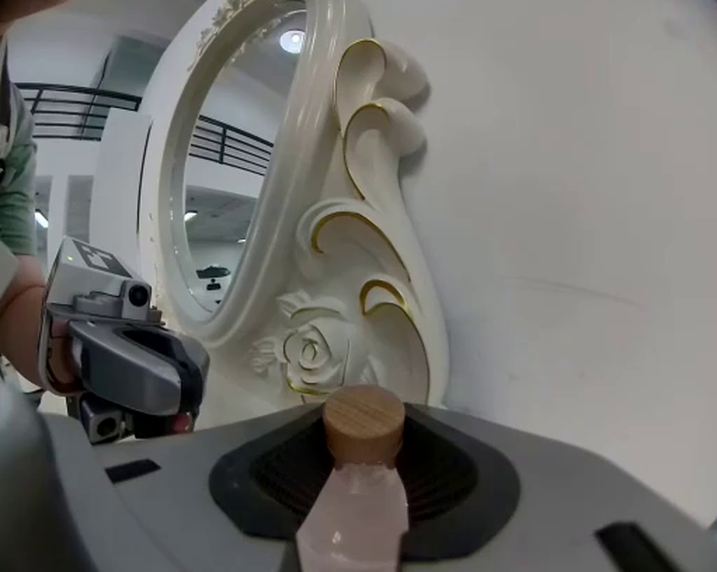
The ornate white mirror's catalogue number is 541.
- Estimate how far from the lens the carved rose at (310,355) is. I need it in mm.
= 145
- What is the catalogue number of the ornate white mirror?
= The ornate white mirror's catalogue number is 541.
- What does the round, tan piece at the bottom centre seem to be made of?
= Light brown wood
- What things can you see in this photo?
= I can see an ornate white mirror with gold trim, a pale wall, black railings, a person's arm with a grey device on it, and a round wooden piece at the gripper.
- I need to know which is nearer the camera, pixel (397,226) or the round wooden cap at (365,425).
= round wooden cap at (365,425)
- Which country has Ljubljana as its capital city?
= Ljubljana is the capital city of Slovenia.
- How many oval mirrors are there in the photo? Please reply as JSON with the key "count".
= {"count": 1}
